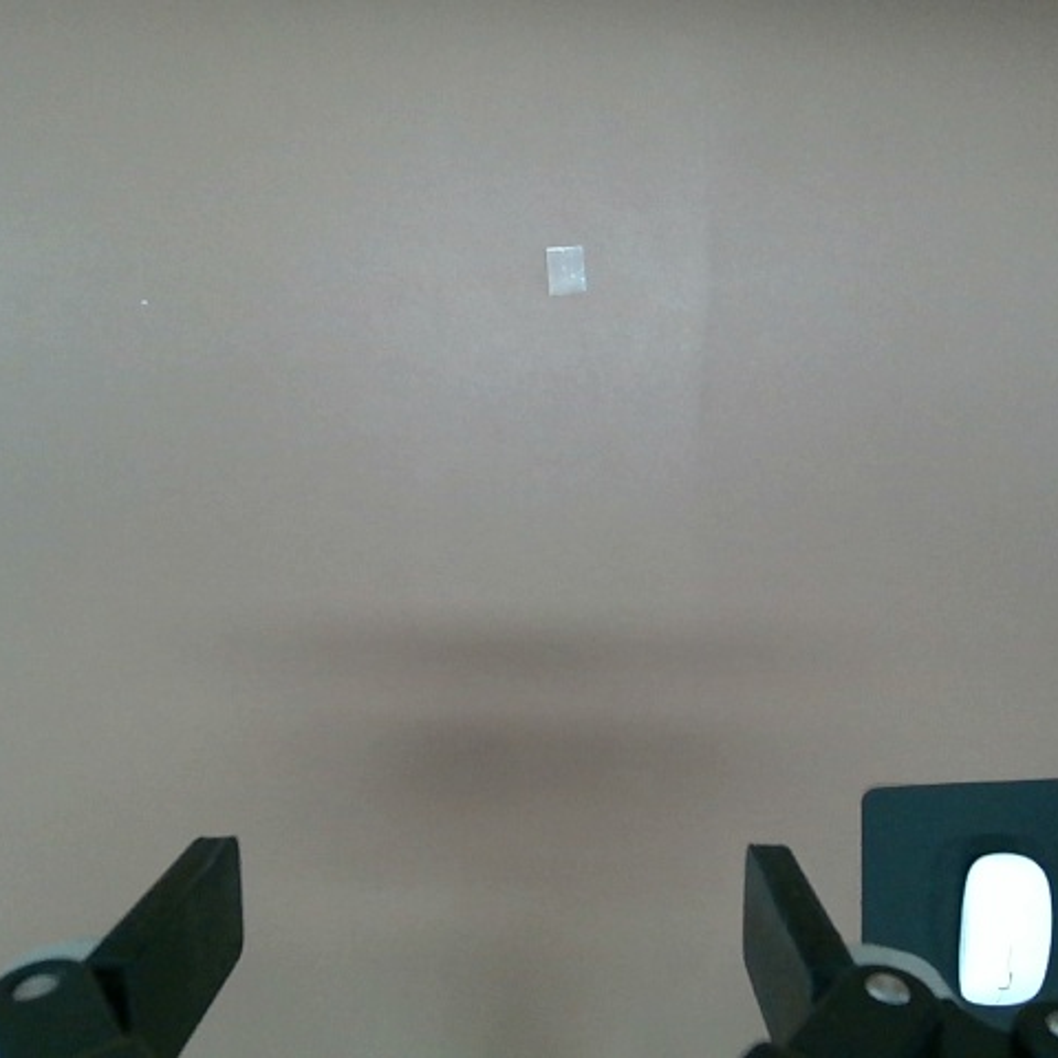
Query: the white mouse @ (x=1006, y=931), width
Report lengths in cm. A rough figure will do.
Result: Around 6 cm
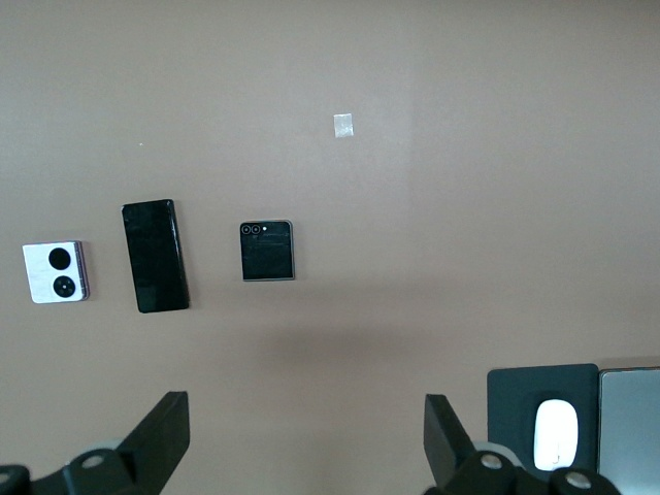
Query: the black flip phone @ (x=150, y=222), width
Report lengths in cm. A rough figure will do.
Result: Around 7 cm
